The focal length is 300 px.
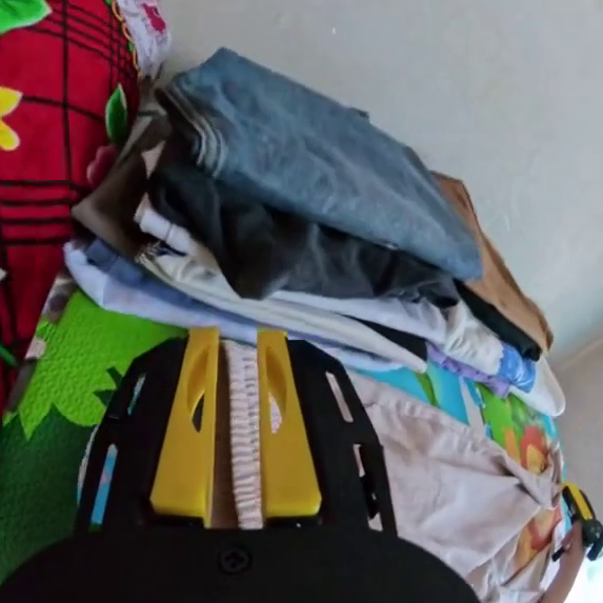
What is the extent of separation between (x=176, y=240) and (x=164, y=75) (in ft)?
1.34

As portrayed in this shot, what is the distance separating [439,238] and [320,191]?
0.496ft

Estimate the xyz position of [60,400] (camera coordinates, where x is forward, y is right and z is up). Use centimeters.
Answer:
(15.7, -16.9, -7.0)

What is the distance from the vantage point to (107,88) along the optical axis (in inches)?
7.60

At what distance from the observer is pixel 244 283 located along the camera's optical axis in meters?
0.19

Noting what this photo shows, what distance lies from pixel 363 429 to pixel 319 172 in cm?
19.4

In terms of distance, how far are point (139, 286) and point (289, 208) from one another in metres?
0.14

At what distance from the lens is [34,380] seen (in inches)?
5.92

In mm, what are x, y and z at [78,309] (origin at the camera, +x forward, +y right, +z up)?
(201, -184, -4)

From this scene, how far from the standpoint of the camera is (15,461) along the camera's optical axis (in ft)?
0.37

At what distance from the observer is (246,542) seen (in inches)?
1.74

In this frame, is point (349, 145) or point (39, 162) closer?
point (39, 162)

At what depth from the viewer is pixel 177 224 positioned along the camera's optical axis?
0.607 ft

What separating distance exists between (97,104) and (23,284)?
0.17 meters

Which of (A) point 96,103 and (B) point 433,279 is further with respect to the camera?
(B) point 433,279

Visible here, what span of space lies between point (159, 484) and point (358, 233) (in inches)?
9.11

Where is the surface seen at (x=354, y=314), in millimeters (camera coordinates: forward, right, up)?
(286, 51, -12)

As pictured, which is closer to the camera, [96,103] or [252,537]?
[252,537]

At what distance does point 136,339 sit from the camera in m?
0.22

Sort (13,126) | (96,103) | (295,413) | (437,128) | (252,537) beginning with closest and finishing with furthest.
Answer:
(252,537) < (295,413) < (13,126) < (96,103) < (437,128)

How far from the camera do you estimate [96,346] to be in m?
0.20

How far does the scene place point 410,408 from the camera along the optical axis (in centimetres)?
37.8

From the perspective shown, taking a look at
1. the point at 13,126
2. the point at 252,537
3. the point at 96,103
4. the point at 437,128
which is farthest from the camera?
the point at 437,128
